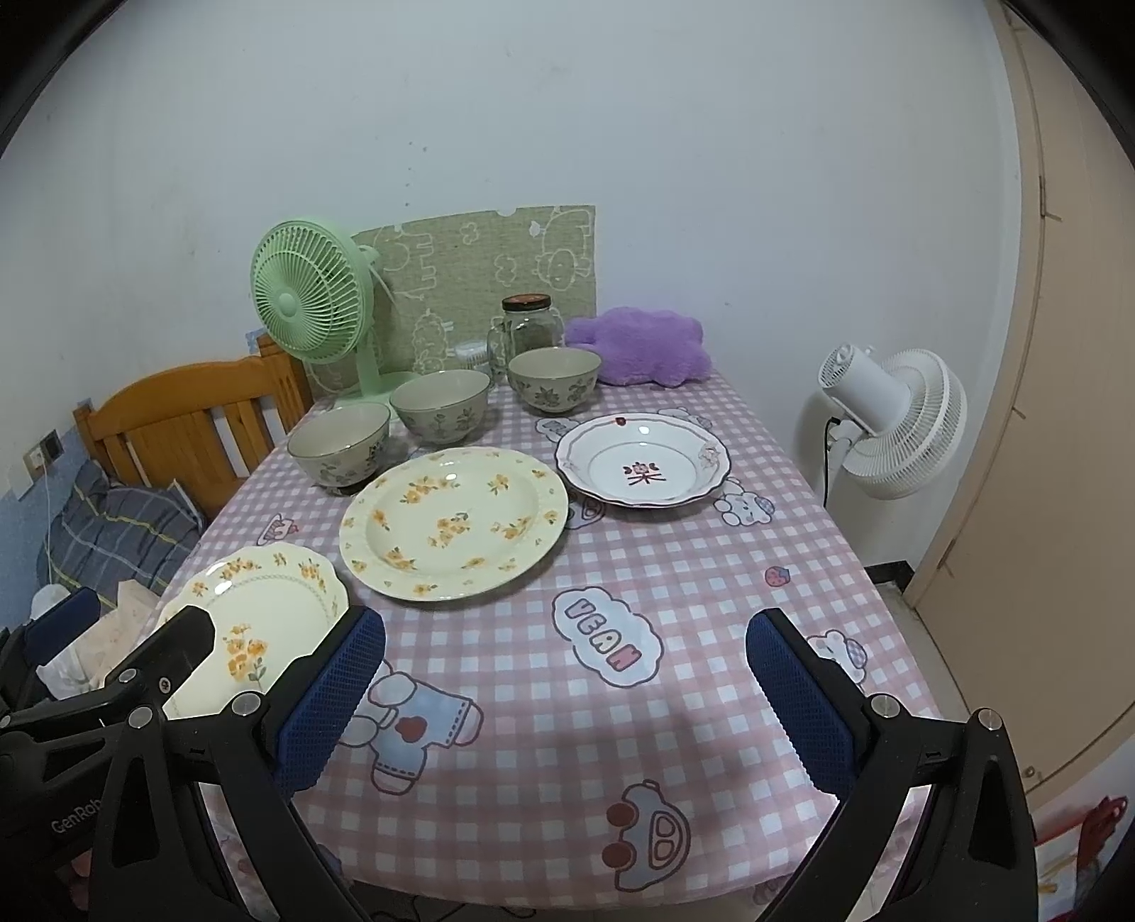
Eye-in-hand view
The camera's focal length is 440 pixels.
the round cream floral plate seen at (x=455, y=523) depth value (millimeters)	403
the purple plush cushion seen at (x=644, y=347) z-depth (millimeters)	631
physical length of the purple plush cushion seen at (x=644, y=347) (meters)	0.218
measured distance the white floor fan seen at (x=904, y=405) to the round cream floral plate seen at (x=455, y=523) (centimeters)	71.2
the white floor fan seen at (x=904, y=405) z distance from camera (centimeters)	55.9
